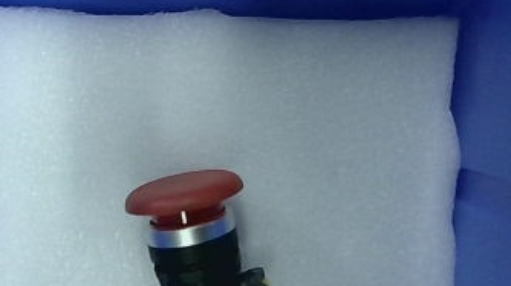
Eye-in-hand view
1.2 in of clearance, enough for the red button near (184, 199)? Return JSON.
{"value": true}
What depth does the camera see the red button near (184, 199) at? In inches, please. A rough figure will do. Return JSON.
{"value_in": 8}
